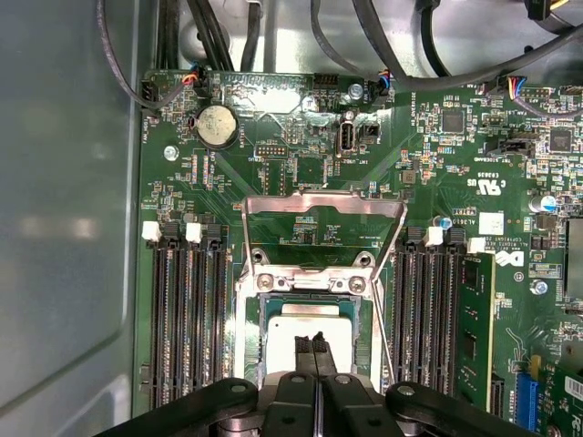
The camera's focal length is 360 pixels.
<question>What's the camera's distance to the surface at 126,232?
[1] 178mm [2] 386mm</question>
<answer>1</answer>
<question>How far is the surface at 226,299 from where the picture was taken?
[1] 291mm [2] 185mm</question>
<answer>2</answer>
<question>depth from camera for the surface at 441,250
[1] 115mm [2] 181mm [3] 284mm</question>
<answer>2</answer>
